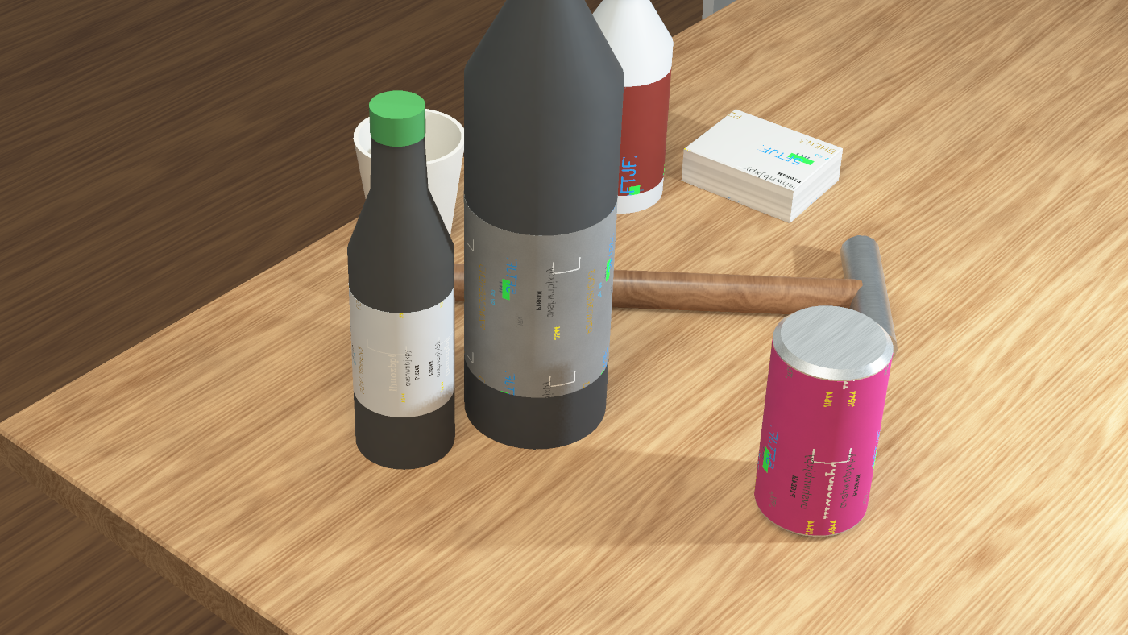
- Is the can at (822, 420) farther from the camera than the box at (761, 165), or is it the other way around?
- The box.
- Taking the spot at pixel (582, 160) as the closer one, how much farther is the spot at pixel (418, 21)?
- It's 191 cm farther away.
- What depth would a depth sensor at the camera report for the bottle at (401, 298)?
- That's 106 cm.
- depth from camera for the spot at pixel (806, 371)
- Estimated at 103 cm.
